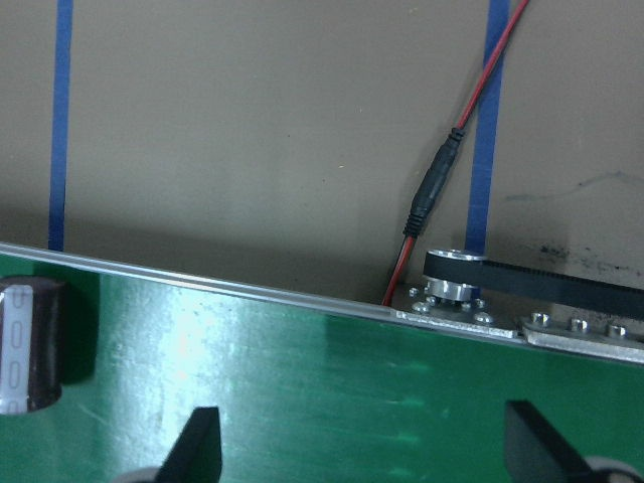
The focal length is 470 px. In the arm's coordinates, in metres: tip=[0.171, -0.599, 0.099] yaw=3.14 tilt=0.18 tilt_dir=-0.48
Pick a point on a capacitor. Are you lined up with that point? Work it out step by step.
Capacitor: at (25, 347)
Where the gripper would land: (366, 384)
Gap right in the image ~ -0.142 m
Gap up in the image ~ 0.016 m
Image right, in the arm's axes = (cos(yaw), sin(yaw)) = (cos(3.14), sin(3.14)) = (-1.000, 0.002)
Image up, in the arm's axes = (-sin(yaw), cos(yaw)) = (-0.002, -1.000)
Move = gap right * image right + gap up * image up = -0.142 * (-1.000, 0.002) + 0.016 * (-0.002, -1.000) = (0.142, -0.016) m
New position = tip + move = (0.171, -0.599) + (0.142, -0.016) = (0.313, -0.615) m
Length of the move = sqrt(0.142**2 + (-0.016)**2) = 0.143 m
Lined up (within 0.02 m)? 0.143 >= 0.02, so no
